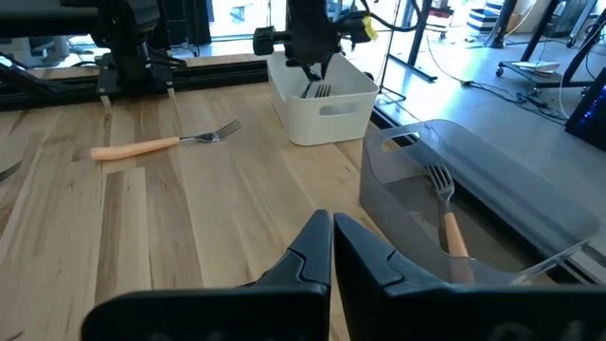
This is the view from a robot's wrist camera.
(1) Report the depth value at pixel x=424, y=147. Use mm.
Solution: ~392 millimetres.
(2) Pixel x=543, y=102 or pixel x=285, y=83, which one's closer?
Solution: Pixel x=285, y=83.
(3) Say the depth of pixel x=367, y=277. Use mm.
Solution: ~65 millimetres.
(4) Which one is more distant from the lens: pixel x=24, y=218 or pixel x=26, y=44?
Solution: Pixel x=26, y=44.
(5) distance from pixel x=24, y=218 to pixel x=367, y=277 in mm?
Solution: ~409 millimetres.
